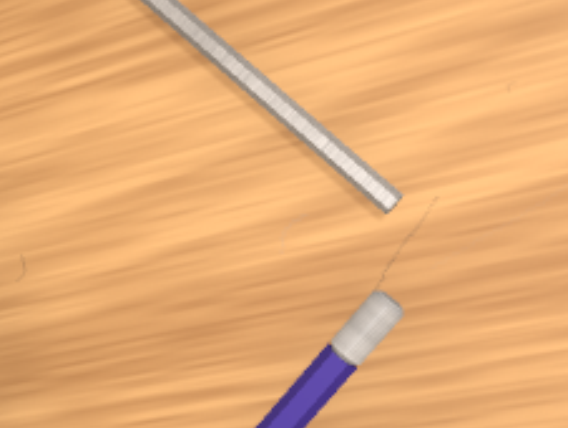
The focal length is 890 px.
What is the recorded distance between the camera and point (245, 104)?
7.36 inches

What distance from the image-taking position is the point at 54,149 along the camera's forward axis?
7.70 inches

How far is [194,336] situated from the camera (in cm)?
19.0

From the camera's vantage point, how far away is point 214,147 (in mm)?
188

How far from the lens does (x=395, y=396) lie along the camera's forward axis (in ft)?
0.595

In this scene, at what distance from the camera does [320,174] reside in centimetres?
18.4

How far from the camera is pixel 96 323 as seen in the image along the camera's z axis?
0.637 ft

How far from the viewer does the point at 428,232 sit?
0.590ft

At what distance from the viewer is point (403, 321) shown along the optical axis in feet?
0.594
